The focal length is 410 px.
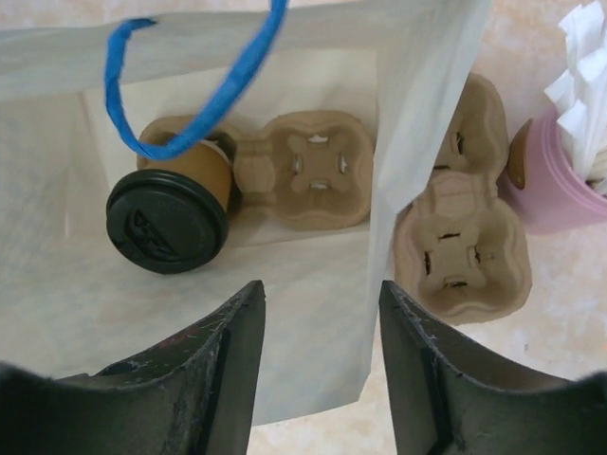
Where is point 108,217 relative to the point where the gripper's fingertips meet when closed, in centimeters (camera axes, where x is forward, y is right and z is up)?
(16.4, -15.0, 2.9)

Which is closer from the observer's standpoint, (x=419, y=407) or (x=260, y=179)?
(x=419, y=407)

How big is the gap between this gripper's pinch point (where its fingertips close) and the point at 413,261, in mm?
201

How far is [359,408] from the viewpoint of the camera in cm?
39.7

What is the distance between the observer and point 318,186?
36.6cm

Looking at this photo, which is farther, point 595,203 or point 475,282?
point 475,282

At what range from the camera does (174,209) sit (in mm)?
310

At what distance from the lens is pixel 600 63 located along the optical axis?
0.612 feet

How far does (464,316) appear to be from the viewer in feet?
1.052

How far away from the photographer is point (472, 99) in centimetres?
35.3

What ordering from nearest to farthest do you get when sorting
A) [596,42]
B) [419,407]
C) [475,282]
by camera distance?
[419,407], [596,42], [475,282]

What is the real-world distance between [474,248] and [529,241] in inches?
2.91

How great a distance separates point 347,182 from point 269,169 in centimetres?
7.0

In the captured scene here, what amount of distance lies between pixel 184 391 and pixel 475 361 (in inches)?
2.03

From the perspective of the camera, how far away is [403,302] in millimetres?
114

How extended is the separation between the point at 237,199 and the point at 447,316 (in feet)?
0.689

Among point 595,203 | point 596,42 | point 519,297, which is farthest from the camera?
point 519,297

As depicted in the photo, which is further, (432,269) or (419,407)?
(432,269)

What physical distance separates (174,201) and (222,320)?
0.732 feet

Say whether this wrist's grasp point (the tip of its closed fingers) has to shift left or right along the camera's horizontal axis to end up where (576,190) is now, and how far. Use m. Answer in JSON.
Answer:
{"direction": "right", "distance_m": 0.172}

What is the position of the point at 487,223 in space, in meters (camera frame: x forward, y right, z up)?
(0.347, 0.160, 0.004)

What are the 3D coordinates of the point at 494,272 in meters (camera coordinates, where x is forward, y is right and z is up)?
(0.343, 0.165, -0.039)

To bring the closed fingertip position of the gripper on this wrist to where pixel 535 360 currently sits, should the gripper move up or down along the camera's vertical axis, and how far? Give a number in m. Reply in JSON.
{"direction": "down", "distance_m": 0.107}

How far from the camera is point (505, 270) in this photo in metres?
0.329

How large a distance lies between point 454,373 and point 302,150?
1.033ft

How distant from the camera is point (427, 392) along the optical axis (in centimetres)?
7.5

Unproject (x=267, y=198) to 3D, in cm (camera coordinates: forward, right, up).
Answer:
(37.1, -3.1, 2.6)
